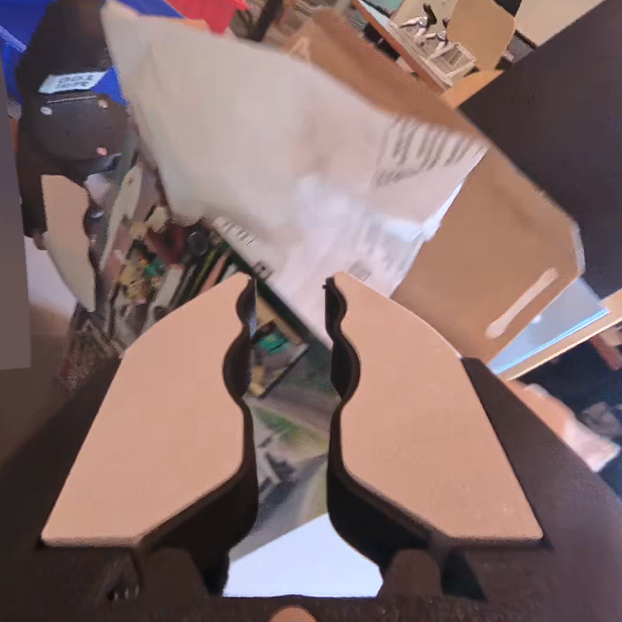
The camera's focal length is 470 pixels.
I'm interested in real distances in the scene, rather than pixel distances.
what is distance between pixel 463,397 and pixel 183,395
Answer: 5.1 centimetres.
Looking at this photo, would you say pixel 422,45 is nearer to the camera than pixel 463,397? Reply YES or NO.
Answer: NO.
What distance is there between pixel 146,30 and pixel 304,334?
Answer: 14.2 centimetres.
